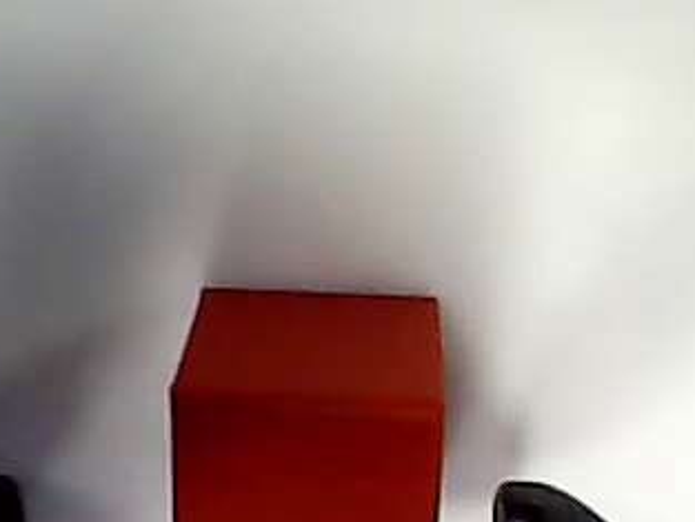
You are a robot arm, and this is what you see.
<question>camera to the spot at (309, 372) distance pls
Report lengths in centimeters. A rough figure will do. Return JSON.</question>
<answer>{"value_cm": 9}</answer>
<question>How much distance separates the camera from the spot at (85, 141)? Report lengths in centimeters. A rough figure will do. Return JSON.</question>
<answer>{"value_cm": 10}</answer>
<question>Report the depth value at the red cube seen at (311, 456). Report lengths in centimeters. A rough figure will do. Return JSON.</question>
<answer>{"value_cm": 9}</answer>
